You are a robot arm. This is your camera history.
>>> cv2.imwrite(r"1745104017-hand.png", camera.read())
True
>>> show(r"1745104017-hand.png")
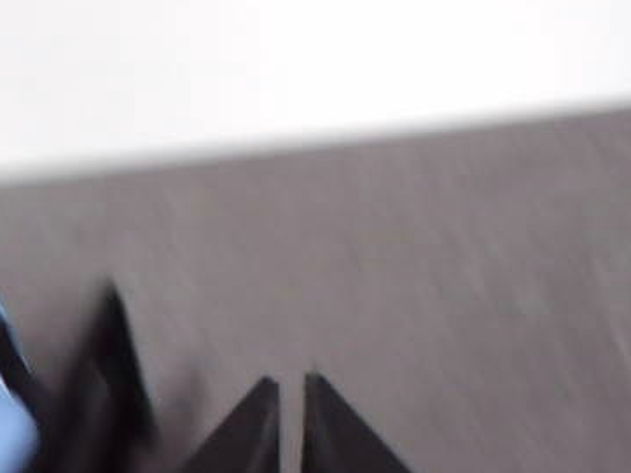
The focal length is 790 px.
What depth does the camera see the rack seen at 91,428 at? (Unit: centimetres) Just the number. 31.3
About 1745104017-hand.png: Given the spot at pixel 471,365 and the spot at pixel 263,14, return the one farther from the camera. spot at pixel 263,14
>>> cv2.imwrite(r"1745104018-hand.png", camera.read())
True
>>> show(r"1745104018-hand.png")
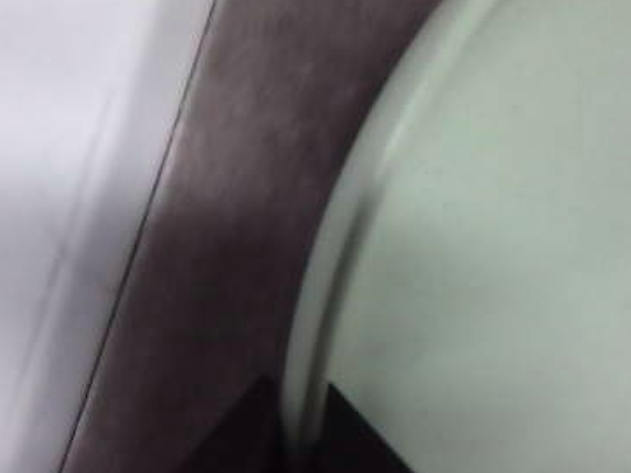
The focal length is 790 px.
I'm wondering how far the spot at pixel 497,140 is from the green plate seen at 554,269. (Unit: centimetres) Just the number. 3.2
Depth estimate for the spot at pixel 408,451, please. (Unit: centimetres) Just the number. 14.5
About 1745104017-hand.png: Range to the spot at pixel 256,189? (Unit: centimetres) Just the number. 65.8
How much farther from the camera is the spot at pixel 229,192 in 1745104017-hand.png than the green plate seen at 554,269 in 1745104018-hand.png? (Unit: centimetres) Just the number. 50.2
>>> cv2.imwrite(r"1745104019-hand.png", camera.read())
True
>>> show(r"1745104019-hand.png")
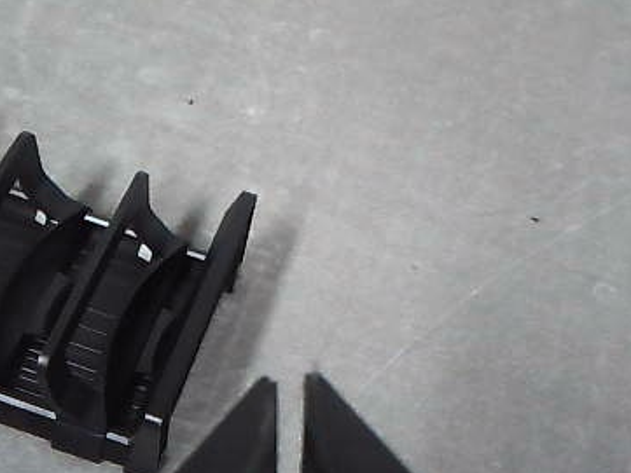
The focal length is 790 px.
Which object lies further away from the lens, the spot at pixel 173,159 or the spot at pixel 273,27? spot at pixel 273,27
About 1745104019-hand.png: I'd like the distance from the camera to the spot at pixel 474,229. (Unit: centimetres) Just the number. 48.0
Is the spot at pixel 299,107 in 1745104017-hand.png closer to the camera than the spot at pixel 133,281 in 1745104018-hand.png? no
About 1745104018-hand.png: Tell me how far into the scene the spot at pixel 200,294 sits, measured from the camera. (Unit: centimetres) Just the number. 17.5
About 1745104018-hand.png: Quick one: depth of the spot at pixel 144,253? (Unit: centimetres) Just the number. 16.7
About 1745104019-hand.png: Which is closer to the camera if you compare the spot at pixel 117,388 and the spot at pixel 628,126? spot at pixel 117,388
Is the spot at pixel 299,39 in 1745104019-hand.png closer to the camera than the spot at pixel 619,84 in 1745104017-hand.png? yes
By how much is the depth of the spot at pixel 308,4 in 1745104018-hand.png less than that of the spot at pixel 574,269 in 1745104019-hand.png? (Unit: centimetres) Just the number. 31.0
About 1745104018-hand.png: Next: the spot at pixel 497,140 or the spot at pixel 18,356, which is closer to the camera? spot at pixel 497,140
